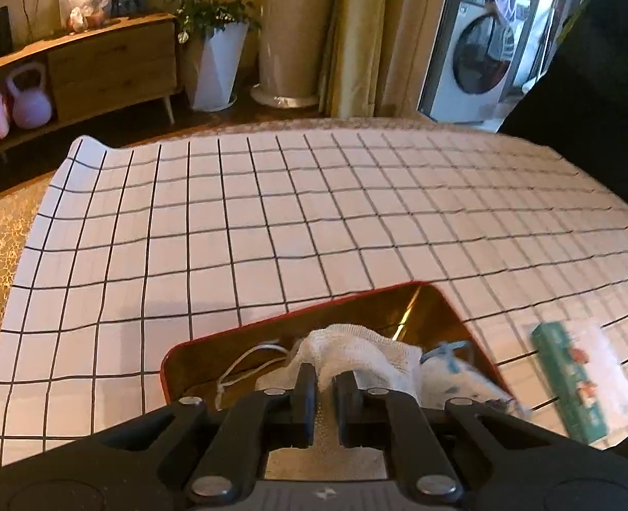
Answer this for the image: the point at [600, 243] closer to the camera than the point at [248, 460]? no
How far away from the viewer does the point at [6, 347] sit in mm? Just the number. 228
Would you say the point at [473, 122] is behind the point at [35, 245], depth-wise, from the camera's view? yes
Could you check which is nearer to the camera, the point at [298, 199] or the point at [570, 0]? point at [298, 199]
